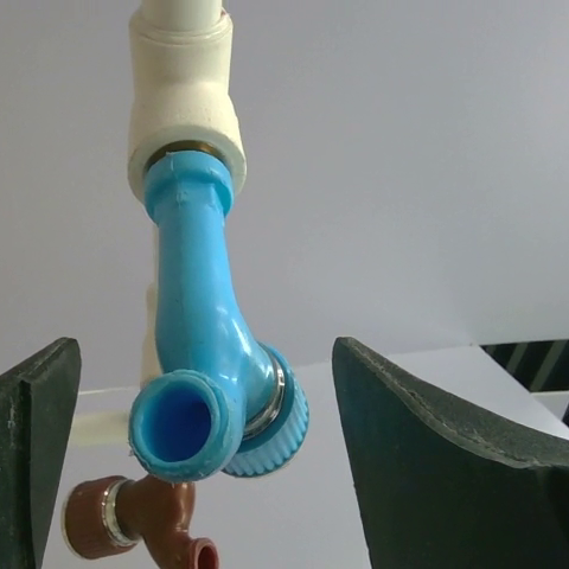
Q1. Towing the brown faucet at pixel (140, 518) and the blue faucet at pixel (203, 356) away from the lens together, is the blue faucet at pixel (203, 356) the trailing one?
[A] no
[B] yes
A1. B

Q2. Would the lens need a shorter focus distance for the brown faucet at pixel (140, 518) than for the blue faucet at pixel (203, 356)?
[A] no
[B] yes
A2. A

